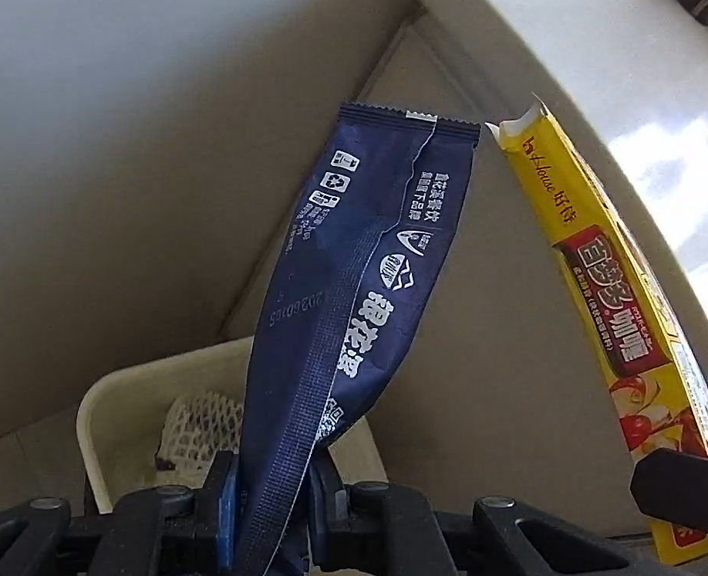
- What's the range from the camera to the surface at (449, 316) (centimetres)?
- 47.5cm.
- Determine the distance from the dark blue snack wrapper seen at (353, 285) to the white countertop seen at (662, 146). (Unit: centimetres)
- 30.3cm.
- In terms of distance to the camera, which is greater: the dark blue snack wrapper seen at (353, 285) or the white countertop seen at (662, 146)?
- The white countertop.
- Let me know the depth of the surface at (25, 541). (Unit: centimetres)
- 6.6cm.
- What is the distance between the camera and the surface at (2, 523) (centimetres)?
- 6.9cm.
